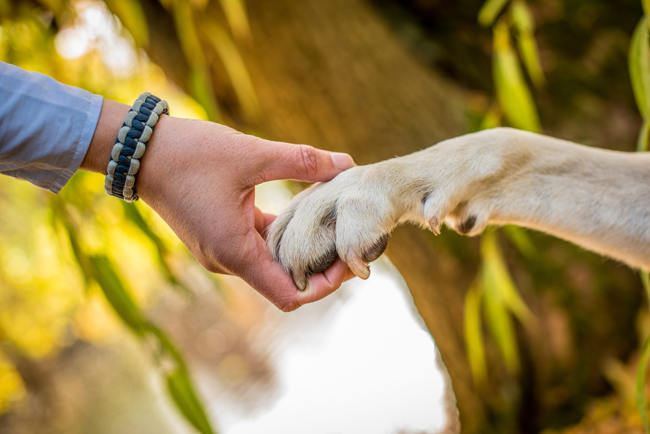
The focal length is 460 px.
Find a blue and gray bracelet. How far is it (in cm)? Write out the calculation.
Position in the image: (132, 145)
Opposite edges: (114, 195), (151, 94)
Size in the image = √((151 − 114)² + (195 − 94)²) = 108 px
Actual size ≈ 6.8 cm
Depth = focal length × actual size / size in the image = 460 × 6.8 / 108 = 29.0 cm
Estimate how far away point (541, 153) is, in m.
0.374
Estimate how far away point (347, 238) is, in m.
0.303
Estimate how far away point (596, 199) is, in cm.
37.6
